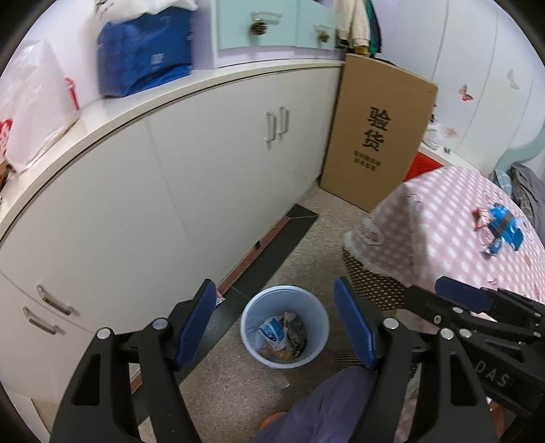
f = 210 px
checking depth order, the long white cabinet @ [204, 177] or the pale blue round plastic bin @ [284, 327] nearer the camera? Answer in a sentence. The long white cabinet is nearer the lens.
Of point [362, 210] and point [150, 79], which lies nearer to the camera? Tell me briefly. Point [150, 79], by the look of it.
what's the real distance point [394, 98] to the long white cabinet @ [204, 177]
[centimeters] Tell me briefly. Roughly 84.5 centimetres.
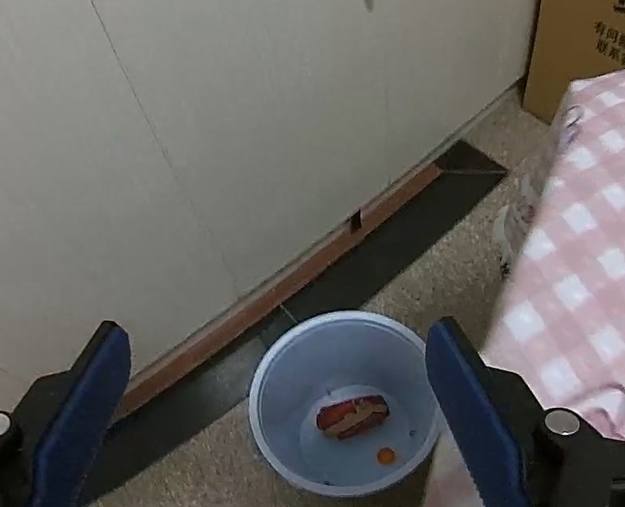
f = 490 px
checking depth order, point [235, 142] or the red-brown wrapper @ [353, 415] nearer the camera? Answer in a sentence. Point [235, 142] is nearer the lens.
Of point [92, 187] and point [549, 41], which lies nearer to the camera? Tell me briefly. Point [92, 187], by the look of it.
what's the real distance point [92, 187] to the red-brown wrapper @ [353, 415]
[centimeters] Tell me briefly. Roughly 54.1 centimetres.
